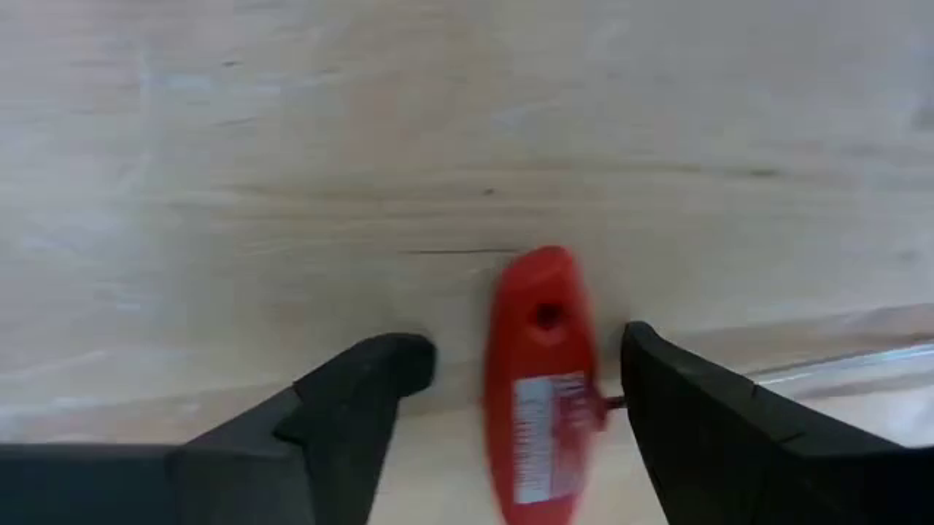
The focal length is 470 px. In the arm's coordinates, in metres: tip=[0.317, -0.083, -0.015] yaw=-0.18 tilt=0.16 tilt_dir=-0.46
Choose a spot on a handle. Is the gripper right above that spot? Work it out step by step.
Handle: at (540, 382)
Where the gripper would land: (513, 349)
Error right in the image ≈ 0.003 m
Error up in the image ≈ 0.000 m
Image right, in the arm's axes = (cos(yaw), sin(yaw)) = (cos(-0.18), sin(-0.18)) = (0.984, -0.179)
Image up, in the arm's axes = (-sin(yaw), cos(yaw)) = (0.179, 0.984)
Move = error right · image right + error up · image up = 0.003 · (0.984, -0.179) + 0.000 · (0.179, 0.984) = (0.003, -0.001) m
New position = tip + move = (0.317, -0.083) + (0.003, -0.001) = (0.320, -0.084) m
Distance to move = √(0.003² + (-0.001)²) = 0.003 m
Lined up (within 0.02 m)? 0.003 < 0.02, so yes
